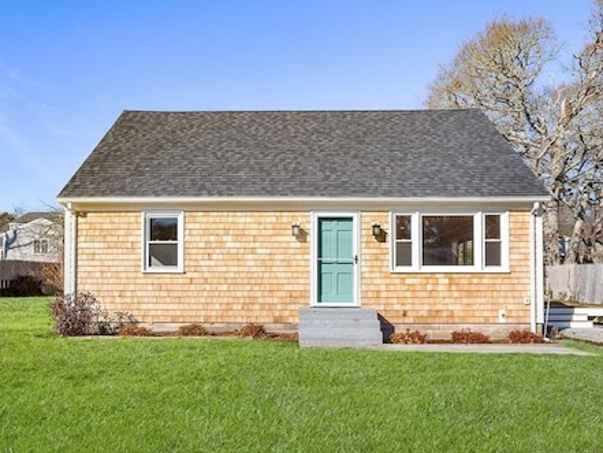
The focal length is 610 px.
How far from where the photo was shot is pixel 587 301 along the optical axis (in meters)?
24.1

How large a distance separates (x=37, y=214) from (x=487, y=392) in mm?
52467

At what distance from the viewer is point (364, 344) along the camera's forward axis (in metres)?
11.5

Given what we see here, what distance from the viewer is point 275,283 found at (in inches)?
509

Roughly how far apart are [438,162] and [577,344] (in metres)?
4.82

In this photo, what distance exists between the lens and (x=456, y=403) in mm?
6675

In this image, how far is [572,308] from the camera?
16.2 m

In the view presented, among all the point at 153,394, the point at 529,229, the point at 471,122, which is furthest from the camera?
the point at 471,122

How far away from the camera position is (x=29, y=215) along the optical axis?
2106 inches

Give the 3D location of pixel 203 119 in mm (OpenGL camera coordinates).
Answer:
(-2627, 2843, -16216)

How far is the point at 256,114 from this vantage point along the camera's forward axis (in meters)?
16.5

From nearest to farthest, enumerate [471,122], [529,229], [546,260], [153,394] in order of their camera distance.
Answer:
[153,394], [529,229], [471,122], [546,260]

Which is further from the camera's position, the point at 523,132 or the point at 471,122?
the point at 523,132

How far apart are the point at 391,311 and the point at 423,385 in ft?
17.4

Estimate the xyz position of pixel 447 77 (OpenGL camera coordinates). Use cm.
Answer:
(782, 798, -3282)

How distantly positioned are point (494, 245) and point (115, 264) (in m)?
8.01

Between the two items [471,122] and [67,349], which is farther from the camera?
[471,122]

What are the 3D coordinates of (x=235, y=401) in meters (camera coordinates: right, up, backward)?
(-0.70, -1.87, -6.57)

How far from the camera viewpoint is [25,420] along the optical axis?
5736 millimetres

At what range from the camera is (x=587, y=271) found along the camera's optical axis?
2420 cm

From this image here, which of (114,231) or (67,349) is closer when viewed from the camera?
(67,349)

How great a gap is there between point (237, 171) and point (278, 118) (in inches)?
126

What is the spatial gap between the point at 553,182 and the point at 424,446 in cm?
2656
